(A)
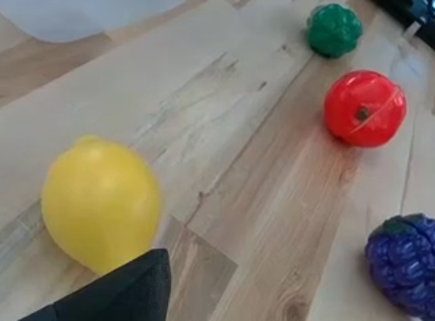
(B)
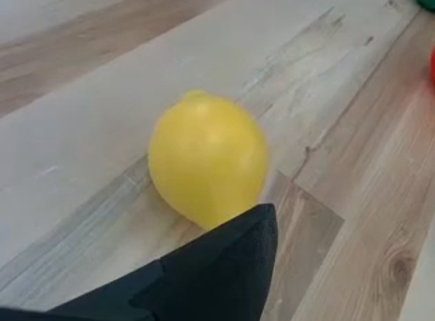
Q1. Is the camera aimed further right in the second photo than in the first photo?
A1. No.

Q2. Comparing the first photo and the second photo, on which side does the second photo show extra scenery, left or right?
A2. Left.

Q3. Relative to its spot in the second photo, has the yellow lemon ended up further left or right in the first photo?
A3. Left.

